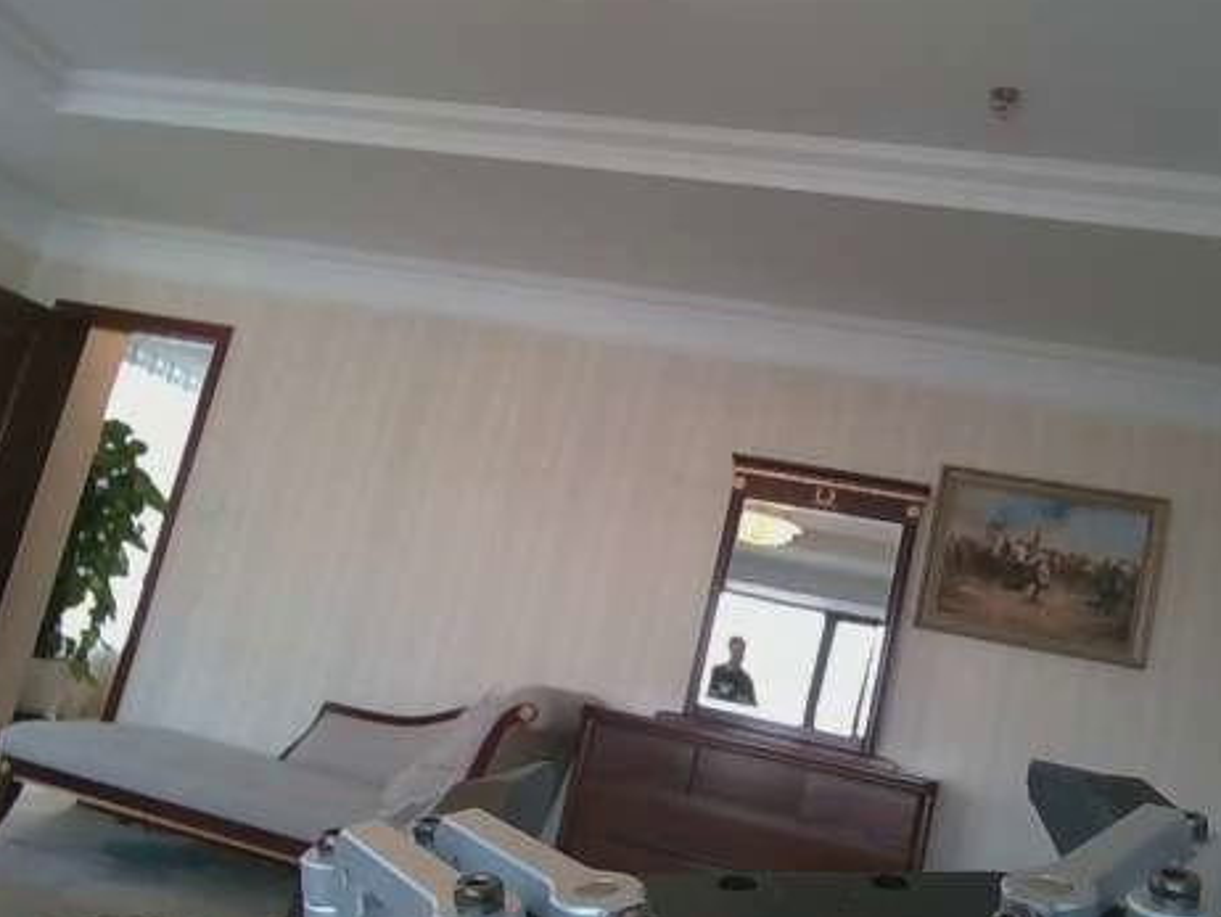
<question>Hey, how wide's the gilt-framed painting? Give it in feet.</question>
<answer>2.6 ft</answer>
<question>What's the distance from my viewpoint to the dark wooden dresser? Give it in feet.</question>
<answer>10.5 ft</answer>
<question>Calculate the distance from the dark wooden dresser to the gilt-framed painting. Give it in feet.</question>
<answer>4.5 ft</answer>
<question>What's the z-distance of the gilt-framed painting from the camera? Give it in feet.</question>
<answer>11.9 ft</answer>
